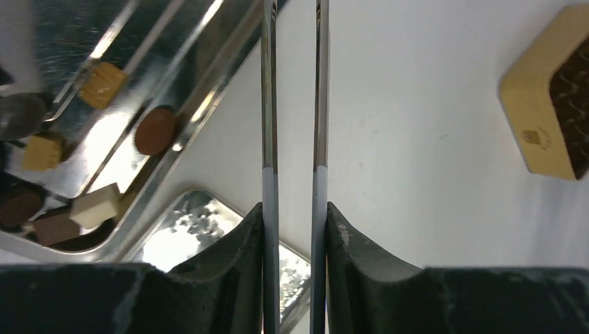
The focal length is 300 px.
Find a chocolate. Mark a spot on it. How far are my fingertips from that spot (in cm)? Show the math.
Where the fingertips would meet: at (295, 205), depth ≈ 14.9 cm
Chocolate: at (154, 135), depth ≈ 22.2 cm
Forward = object depth - fingertip depth = 22.2 - 14.9 = 7.3 cm
Right of the fingertips ≈ -10.5 cm
Down from the fingertips ≈ -4.3 cm
Straight-line distance = √(forward² + right² + down²) = √(7.3² + (-10.5)² + (-4.3)²) = 13.5 cm
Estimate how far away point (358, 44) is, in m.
0.297
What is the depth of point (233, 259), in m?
0.078
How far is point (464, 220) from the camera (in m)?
0.416
